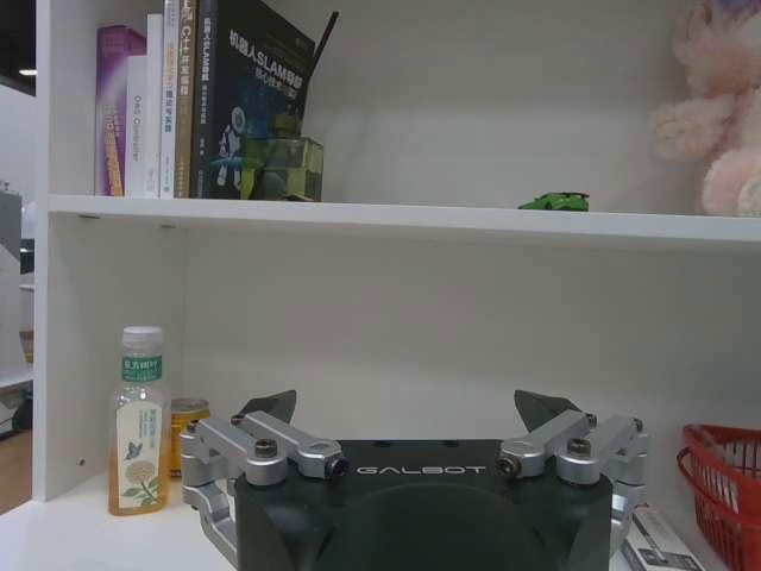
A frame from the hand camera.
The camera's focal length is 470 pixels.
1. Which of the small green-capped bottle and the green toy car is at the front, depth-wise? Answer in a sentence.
Between the green toy car and the small green-capped bottle, the nearer to the camera turns out to be the green toy car.
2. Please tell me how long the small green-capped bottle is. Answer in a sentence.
From one end to the other, the small green-capped bottle is roughly 205 mm.
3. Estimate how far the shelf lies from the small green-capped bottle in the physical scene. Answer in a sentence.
From the small green-capped bottle to the shelf it is 346 mm.
